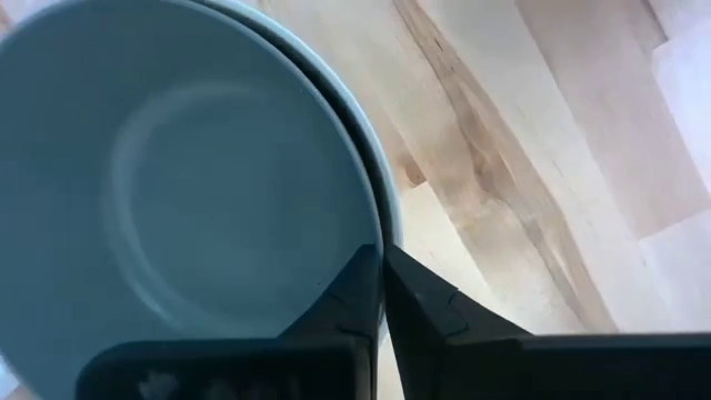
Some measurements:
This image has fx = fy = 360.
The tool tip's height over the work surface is 11.8 centimeters.
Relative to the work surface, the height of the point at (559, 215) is 0.0 centimeters.
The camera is 22.1 centimeters above the work surface.
